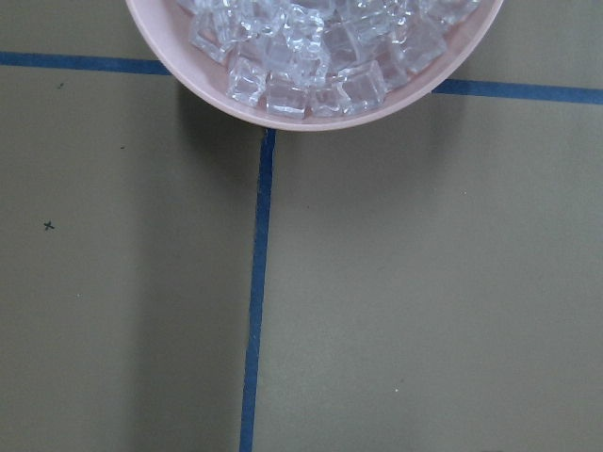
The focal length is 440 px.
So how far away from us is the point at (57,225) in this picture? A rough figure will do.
approx. 34 cm
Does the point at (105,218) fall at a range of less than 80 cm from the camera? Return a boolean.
true
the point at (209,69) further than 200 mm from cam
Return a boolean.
true
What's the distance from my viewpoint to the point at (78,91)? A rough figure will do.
approx. 33 cm
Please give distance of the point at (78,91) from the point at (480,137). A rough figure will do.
approx. 30 cm
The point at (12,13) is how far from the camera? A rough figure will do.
approx. 33 cm
